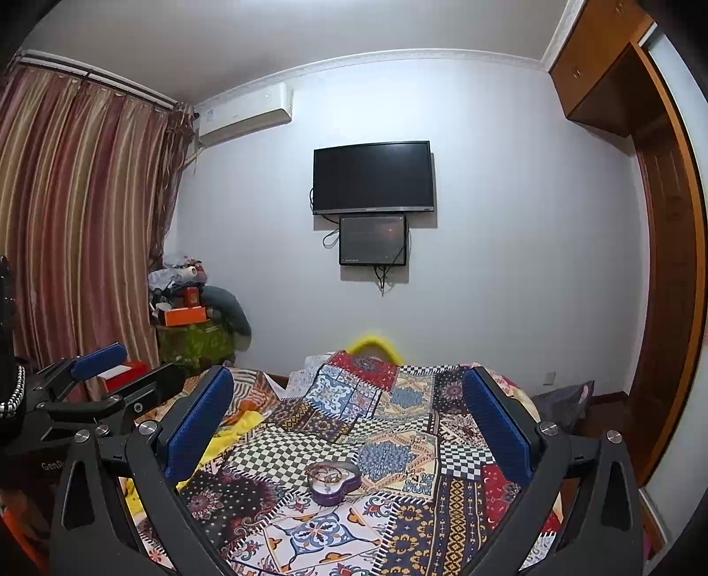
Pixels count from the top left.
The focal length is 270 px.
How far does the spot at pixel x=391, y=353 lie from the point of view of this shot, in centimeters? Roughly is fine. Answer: 160 cm
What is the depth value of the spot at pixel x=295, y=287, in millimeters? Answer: 1763 mm
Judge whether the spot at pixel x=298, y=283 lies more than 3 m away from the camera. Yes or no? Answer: no
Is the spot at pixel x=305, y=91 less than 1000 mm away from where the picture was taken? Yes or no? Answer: no
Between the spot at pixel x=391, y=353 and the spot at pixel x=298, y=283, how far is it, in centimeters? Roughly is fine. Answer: 74 cm
